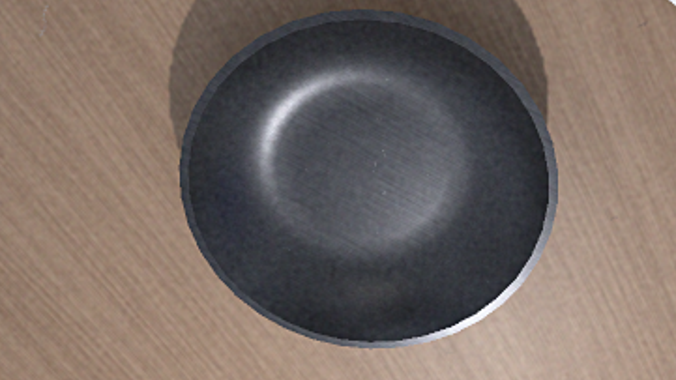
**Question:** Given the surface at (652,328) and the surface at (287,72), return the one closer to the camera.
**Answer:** The surface at (287,72)

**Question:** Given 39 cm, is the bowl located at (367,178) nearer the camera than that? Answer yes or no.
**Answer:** Yes

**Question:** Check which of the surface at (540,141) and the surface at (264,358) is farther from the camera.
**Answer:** The surface at (264,358)

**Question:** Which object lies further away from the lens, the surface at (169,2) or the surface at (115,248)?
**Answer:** The surface at (115,248)

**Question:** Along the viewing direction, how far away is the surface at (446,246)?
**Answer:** 26.7 cm

